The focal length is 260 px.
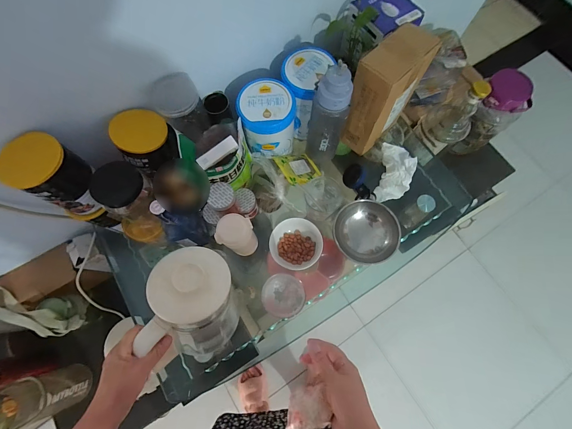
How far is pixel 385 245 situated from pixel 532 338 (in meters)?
1.053

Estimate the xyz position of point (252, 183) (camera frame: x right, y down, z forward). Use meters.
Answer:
(-0.085, -0.079, 0.680)

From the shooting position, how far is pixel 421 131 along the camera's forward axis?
855 mm

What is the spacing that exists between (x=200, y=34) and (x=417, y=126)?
695mm

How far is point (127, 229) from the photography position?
59.3cm

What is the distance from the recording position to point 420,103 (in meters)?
0.867

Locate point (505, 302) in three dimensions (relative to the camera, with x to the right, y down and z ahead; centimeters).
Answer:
(96.4, 38.7, 116.4)

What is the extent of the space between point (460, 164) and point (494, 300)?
63.2cm

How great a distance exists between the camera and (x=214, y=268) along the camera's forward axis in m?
0.416

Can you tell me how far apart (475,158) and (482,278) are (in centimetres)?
54.3

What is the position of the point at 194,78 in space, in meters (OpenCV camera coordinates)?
(-0.217, -0.324, 0.628)

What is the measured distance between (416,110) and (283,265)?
68.9 centimetres

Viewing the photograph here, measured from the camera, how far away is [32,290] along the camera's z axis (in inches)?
27.95

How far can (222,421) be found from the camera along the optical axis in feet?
2.415

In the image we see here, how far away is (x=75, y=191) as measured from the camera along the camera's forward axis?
1.597 ft

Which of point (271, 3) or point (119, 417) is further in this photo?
point (271, 3)

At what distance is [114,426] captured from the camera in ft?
1.108

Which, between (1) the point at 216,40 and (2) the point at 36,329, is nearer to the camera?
(1) the point at 216,40

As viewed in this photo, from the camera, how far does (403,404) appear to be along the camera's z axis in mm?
1028

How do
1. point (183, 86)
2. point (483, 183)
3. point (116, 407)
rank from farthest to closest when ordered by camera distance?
point (483, 183), point (183, 86), point (116, 407)

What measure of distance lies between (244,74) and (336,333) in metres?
1.049

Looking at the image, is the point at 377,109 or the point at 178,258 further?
the point at 377,109

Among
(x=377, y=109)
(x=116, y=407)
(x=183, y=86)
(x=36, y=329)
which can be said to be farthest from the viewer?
(x=36, y=329)
